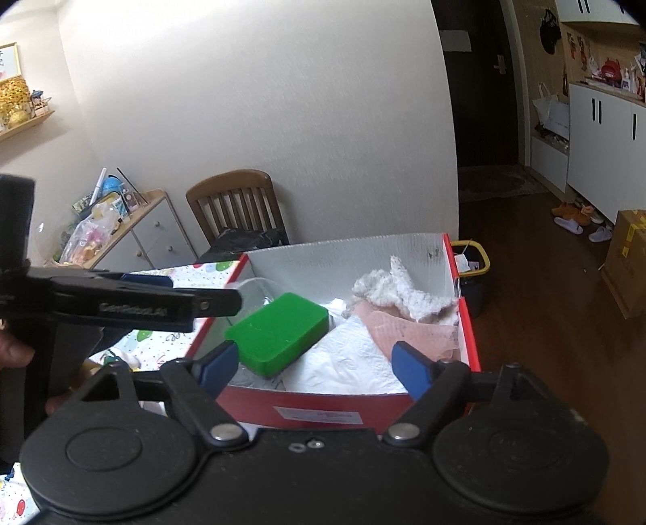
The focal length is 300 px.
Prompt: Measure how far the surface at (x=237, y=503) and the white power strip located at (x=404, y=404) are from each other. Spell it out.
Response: white power strip not found

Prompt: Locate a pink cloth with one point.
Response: (x=411, y=327)

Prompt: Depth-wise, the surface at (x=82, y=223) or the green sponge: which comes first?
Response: the green sponge

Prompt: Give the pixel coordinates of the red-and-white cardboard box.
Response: (x=343, y=250)

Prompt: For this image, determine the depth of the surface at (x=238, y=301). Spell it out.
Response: eight inches

